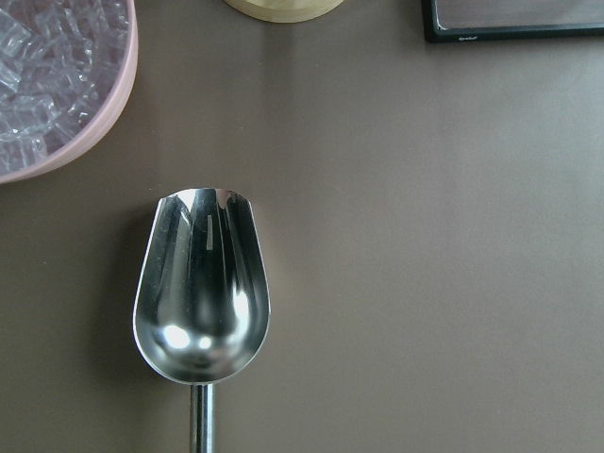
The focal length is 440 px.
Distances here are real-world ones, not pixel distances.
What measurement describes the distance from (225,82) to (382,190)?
0.161 metres

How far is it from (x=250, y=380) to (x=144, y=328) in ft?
0.322

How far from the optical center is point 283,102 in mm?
370

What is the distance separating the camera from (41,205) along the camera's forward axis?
349 millimetres

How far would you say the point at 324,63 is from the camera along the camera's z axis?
0.374 meters

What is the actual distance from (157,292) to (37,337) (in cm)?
11.1

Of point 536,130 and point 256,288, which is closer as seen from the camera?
point 256,288

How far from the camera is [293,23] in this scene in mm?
372

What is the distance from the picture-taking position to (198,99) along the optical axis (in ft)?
1.192

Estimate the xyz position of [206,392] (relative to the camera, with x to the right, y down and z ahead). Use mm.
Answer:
(-70, 121, 316)

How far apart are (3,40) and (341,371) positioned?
0.353 metres

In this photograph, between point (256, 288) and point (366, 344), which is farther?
point (366, 344)

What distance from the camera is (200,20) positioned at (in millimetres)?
366

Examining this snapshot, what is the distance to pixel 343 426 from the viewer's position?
36.5 cm

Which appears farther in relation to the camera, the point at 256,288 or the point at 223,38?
the point at 223,38

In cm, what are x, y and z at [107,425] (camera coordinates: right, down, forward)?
(-15.7, 16.0, 34.8)

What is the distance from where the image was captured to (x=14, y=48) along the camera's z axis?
30.1cm

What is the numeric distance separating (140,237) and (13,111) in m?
0.123

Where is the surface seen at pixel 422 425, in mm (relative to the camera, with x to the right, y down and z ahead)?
(101, 170, 371)

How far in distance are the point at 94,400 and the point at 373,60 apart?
14.31 inches

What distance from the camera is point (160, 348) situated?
320mm
